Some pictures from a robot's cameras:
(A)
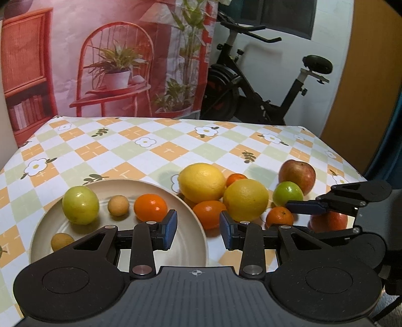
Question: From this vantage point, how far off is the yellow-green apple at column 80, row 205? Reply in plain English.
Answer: Roughly 17.6cm.

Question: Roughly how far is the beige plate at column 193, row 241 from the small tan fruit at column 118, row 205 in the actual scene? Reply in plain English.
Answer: About 9.7cm apart.

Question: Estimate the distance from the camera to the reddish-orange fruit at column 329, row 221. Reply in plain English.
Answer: Somewhere near 20.2cm.

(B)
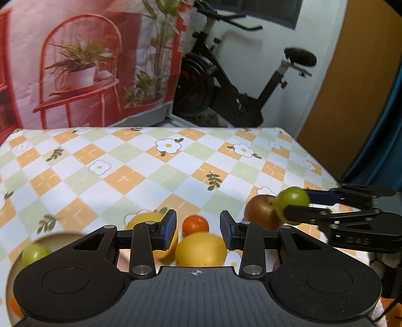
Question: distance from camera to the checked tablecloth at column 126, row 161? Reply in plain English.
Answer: I'd say 34.9cm.

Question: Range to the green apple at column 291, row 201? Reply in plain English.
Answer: The depth is 19.7cm.

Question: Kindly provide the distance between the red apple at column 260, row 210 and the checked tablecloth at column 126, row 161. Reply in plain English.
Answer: Around 25.8cm.

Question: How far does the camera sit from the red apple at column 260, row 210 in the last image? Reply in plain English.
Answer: Estimated at 24.7cm.

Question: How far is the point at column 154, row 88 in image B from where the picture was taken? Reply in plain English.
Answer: Approximately 109.9cm.

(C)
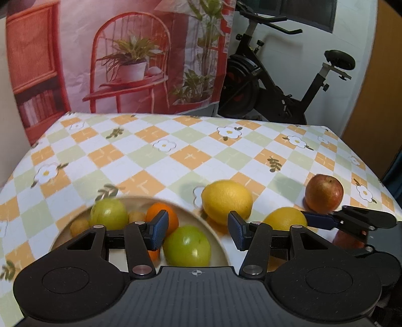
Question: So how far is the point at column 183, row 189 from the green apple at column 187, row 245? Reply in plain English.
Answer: Best guess: 12.2cm.

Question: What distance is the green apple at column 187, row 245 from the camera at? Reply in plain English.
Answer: Around 16.3cm.

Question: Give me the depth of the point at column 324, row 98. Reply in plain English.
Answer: 109.9cm from the camera.

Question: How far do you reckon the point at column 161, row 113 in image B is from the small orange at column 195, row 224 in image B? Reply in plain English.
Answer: 117.1cm

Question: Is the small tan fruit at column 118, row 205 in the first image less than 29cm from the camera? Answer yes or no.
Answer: Yes.

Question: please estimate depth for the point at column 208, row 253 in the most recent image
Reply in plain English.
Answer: It's roughly 17.0cm from the lens.

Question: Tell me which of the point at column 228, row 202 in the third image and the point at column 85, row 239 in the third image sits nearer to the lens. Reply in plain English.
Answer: The nearer one is the point at column 85, row 239 in the third image.

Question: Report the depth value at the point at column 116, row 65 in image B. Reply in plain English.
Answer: That's 76.2cm.

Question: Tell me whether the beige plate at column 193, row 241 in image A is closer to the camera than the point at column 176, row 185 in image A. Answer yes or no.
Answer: Yes.

